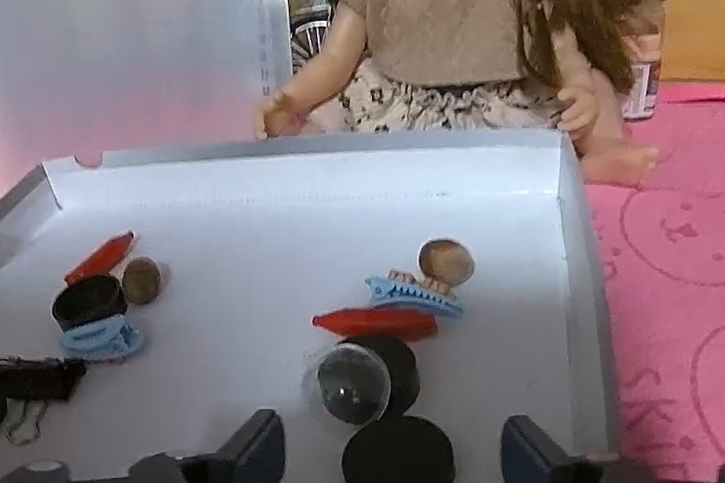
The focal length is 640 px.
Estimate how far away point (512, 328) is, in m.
0.232
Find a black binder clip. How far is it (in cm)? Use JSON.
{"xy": [36, 384], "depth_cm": 21.6}
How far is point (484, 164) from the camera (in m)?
0.297
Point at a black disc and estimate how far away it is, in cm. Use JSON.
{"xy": [399, 461], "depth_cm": 18.4}
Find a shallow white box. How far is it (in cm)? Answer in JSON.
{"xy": [270, 237], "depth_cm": 29.3}
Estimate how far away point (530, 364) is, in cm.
21.7
